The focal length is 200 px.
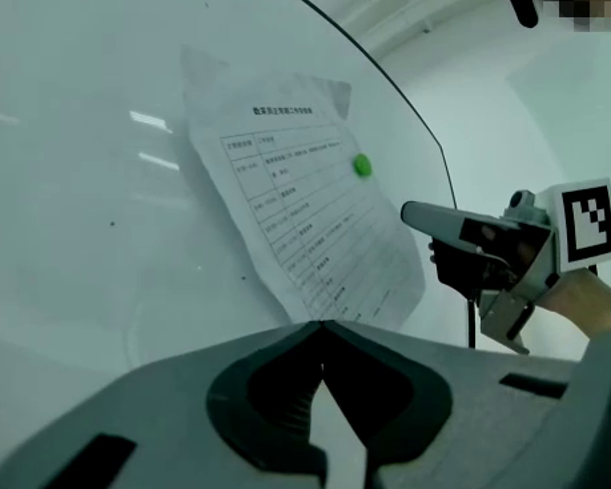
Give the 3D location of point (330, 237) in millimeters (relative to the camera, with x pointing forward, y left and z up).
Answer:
(183, -23, 6)

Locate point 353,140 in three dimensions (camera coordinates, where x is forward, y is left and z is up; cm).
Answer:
(23.7, -6.2, 13.6)

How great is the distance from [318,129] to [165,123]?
0.15 metres

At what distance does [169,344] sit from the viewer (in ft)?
0.32

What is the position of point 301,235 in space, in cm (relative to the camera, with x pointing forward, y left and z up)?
(16.3, 0.3, 0.8)

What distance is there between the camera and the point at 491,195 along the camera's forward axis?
2.640 feet

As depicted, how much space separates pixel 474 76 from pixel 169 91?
74.27 inches

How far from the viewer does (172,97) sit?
11.0cm

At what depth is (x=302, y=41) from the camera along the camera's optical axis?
0.21m

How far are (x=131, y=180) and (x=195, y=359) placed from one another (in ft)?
0.34

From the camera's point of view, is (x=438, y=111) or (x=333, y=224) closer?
(x=333, y=224)

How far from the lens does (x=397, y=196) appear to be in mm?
287

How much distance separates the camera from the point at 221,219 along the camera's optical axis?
0.13m

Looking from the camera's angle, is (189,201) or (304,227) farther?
(304,227)

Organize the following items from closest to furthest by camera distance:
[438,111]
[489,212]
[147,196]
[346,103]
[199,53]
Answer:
[147,196] < [199,53] < [346,103] < [489,212] < [438,111]

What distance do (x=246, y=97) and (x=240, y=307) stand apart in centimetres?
17.1

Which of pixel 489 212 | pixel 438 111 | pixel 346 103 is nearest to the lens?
pixel 346 103

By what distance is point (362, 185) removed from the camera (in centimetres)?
23.1

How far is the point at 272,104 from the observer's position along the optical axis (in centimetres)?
16.3

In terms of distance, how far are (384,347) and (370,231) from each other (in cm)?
16.5

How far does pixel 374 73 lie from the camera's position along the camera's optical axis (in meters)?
0.36

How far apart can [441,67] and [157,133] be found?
210.7 cm

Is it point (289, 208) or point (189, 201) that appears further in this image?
point (289, 208)
